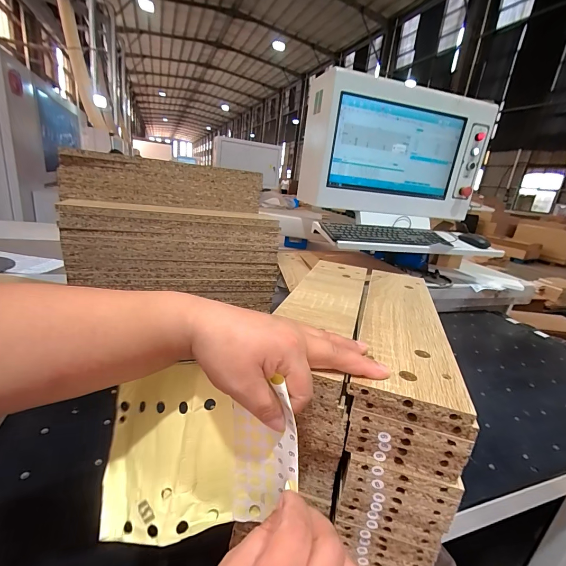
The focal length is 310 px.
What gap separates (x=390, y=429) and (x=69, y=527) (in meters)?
0.377

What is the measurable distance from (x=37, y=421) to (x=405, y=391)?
1.809ft

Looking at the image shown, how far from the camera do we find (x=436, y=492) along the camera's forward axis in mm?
258

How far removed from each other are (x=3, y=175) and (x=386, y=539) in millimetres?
2117

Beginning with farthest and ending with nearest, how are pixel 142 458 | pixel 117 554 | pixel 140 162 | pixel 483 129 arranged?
1. pixel 483 129
2. pixel 140 162
3. pixel 117 554
4. pixel 142 458

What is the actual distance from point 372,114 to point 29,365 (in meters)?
1.020

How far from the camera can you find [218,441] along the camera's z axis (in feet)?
0.869

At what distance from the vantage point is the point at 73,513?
366mm

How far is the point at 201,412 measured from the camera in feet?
0.854

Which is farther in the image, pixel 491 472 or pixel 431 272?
pixel 431 272

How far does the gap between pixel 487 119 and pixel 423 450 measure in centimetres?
113.8

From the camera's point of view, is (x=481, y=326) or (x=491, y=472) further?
(x=481, y=326)

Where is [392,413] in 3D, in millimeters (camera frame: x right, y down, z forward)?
(86, 102, 246)

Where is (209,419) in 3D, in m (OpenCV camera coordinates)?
(-0.061, 0.114, 0.262)

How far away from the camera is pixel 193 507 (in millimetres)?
254

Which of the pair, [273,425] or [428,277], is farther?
[428,277]

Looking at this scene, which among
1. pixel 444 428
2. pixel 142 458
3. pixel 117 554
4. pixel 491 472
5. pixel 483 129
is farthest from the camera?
pixel 483 129

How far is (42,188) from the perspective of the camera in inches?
77.71

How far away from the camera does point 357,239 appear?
91.3cm

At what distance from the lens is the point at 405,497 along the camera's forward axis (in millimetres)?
266

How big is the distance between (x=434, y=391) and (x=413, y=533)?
139 mm

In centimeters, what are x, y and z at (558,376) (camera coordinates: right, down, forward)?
(68.7, 23.3, 78.5)

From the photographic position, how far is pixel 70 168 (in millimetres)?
546
